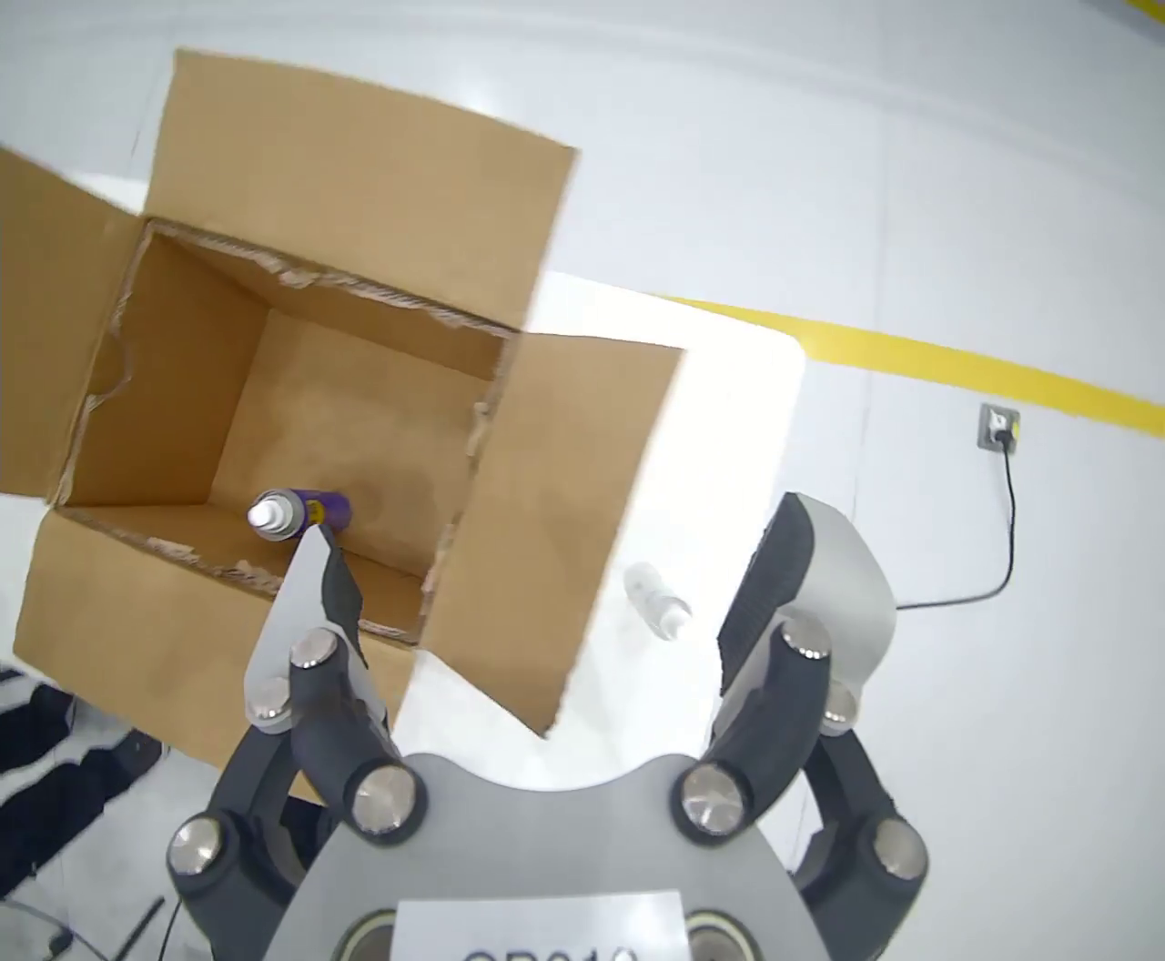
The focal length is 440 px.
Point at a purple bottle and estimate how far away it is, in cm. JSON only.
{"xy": [285, 511], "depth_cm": 36.0}
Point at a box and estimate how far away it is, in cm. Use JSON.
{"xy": [317, 375], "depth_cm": 46.3}
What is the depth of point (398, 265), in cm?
30.6
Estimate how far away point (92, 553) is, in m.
0.299
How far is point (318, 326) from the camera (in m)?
0.465
